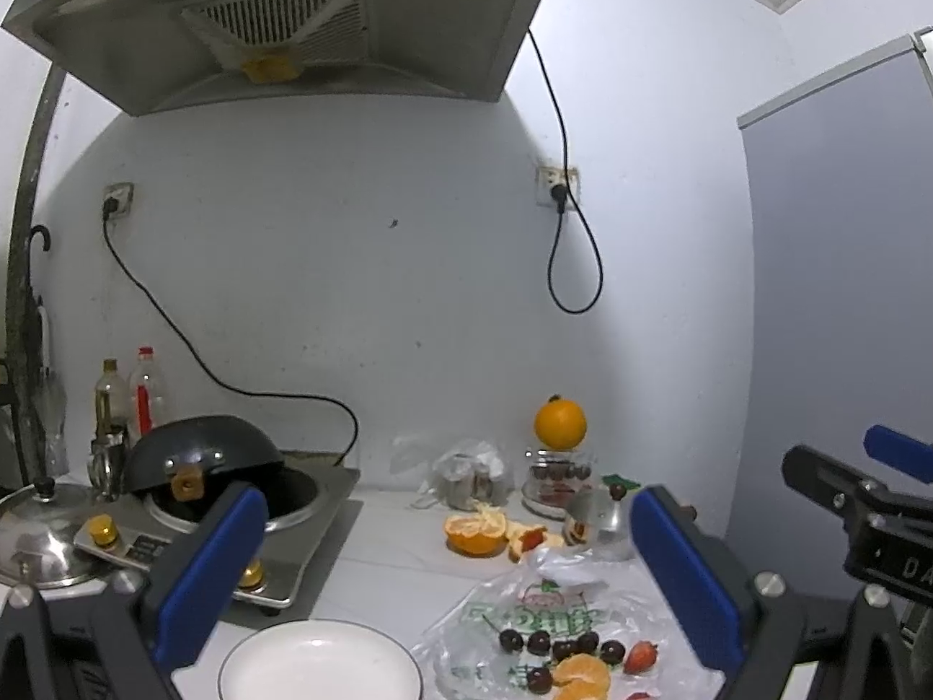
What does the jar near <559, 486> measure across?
12.8 cm.

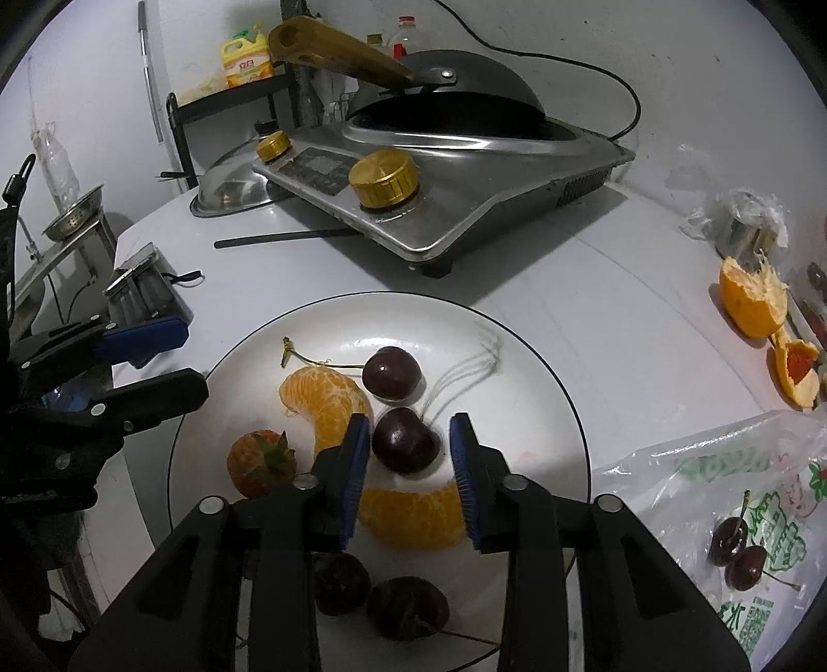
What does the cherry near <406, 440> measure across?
2.9 cm.

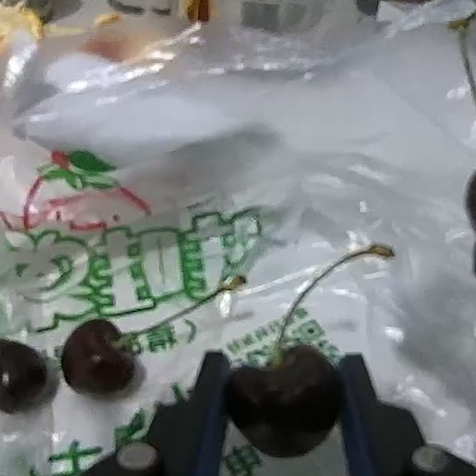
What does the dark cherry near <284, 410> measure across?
2.7 cm.

